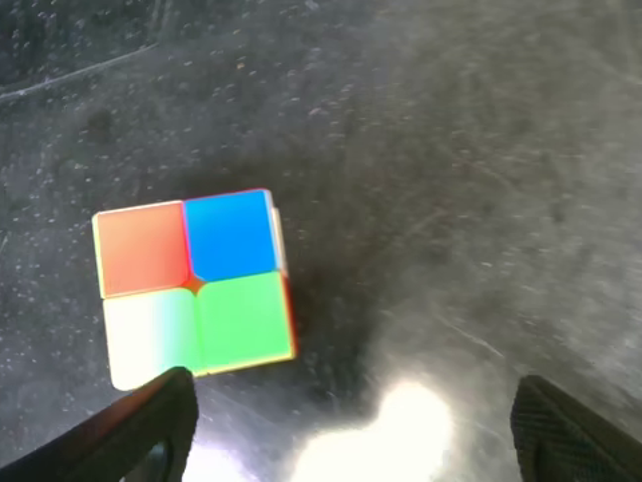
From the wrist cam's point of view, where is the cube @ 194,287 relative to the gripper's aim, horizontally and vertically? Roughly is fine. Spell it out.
Forty-seven millimetres left, four millimetres up.

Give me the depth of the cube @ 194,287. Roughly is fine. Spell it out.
One hundred twenty-six millimetres.

